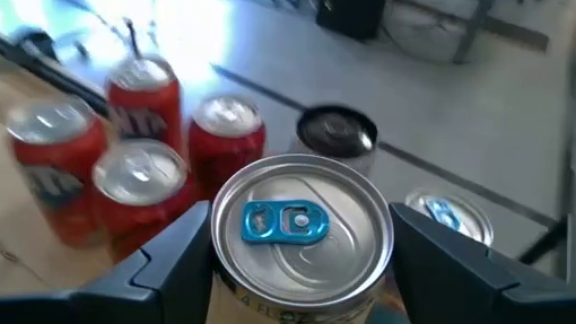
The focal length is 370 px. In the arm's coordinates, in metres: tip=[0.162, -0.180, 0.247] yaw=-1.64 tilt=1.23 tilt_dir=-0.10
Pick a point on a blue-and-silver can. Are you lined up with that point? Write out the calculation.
Blue-and-silver can: pixel (450, 210)
Where the gripper would land, going straight down: (309, 217)
Gap right in the image ≈ 0.104 m
Gap up in the image ≈ 0.078 m
Image right, in the arm's axes = (cos(yaw), sin(yaw)) = (cos(-1.64), sin(-1.64)) = (-0.069, -0.998)
Image up, in the arm's axes = (-sin(yaw), cos(yaw)) = (0.998, -0.069)
Move = gap right × image right + gap up × image up = 0.104 × (-0.069, -0.998) + 0.078 × (0.998, -0.069) = (0.071, -0.109) m
Goal = tip + move = (0.162, -0.180) + (0.071, -0.109) = (0.233, -0.289) m
Distance to move = √(0.071² + (-0.109)²) = 0.130 m
Lined up (within 0.02 m)? 0.130 ≥ 0.02, so no
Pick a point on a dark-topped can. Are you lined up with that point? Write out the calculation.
Dark-topped can: pixel (337, 132)
Where the gripper would land, going straight down: (309, 217)
Gap right in the image ≈ 0.034 m
Gap up in the image ≈ 0.119 m
Image right, in the arm's axes = (cos(yaw), sin(yaw)) = (cos(-1.64), sin(-1.64)) = (-0.069, -0.998)
Image up, in the arm's axes = (-sin(yaw), cos(yaw)) = (0.998, -0.069)
Move = gap right × image right + gap up × image up = 0.034 × (-0.069, -0.998) + 0.119 × (0.998, -0.069) = (0.116, -0.042) m
Goal = tip + move = (0.162, -0.180) + (0.116, -0.042) = (0.278, -0.222) m
Distance to move = √(0.116² + (-0.042)²) = 0.123 m
Lined up (within 0.02 m)? 0.123 ≥ 0.02, so no
